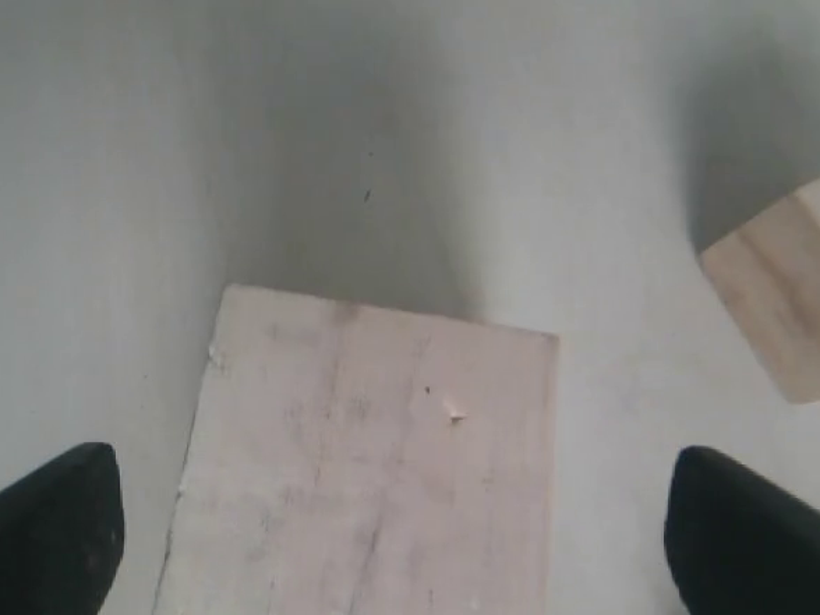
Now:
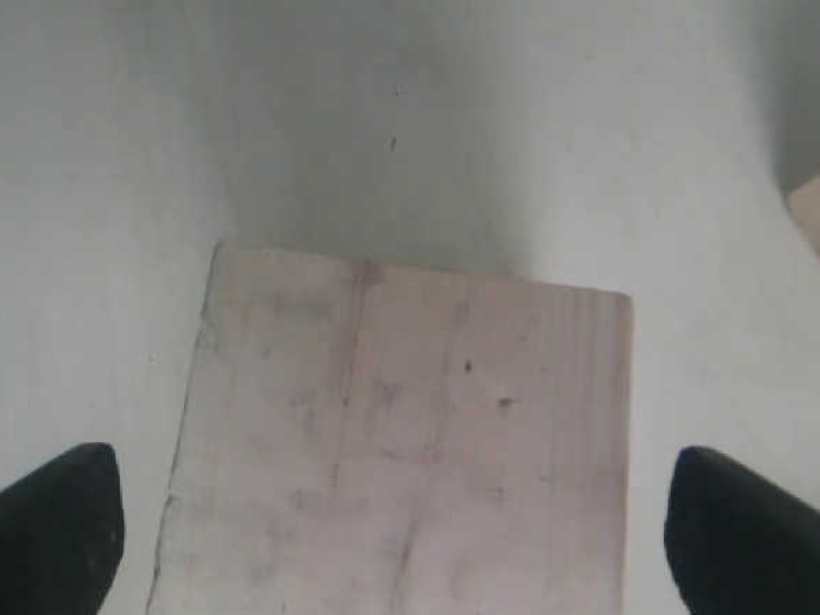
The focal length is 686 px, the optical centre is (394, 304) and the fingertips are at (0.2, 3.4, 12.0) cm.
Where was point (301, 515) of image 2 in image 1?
[289, 508]
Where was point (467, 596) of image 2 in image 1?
[422, 575]
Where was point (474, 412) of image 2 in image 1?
[431, 426]
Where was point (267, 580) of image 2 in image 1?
[259, 562]
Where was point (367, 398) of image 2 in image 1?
[345, 413]
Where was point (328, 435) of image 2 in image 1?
[312, 443]
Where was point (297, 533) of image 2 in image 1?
[285, 523]
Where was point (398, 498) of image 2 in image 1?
[368, 496]
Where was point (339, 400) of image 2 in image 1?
[322, 415]
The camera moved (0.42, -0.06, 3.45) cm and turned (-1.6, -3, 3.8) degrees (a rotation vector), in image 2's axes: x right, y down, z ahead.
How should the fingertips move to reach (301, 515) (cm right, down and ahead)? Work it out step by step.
In image 1: (289, 508)
Lens distortion: small
Corrected for the turn = (289, 508) rotated by (1.6, 3, -3.8) degrees = (339, 491)
Shift in x = 339 - 301 = 38 px
Pixels from centre = 339 - 394 = -55 px
Depth = (focal length * move right - pixels from centre * move ahead) / shift = (686 * 0.42 - (-55) * 3.45) / 38 = (288.12 - (-189.75)) / 38 = 477.87 / 38 = 12.6 cm
Right of the camera = (x - centre x) * depth / focal length = (301 - 394) * 12.6 / 686 = -1.7 cm
Down from the camera = (y - centre y) * depth / focal length = (515 - 304) * 12.6 / 686 = 3.9 cm
Offset = (right, down, depth) - fingertips = (-1.7, 3.9, 12.6) - (0.2, 3.4, 12.0) = (-1.9, 0.5, 0.6) cm
If I closed now, would that point be between the fingertips? yes
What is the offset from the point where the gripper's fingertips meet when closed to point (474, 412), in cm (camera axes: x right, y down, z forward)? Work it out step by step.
In image 1: (431, 426)
Lens distortion: small
Corrected for the turn = (431, 426) rotated by (1.6, 3, -3.8) degrees = (474, 403)
Shift in y = 403 - 412 = -9 px, too small to triangulate
Depth: about 12.2 cm
Right of the camera = (x - centre x) * depth / focal length = (474 - 394) * 12.2 / 686 = 1.4 cm
Down from the camera = (y - centre y) * depth / focal length = (412 - 304) * 12.2 / 686 = 1.9 cm
Offset = (right, down, depth) - fingertips = (1.4, 1.9, 12.2) - (0.2, 3.4, 12.0) = (1.2, -1.5, 0.2) cm
If I closed now, would that point be between the fingertips? maybe
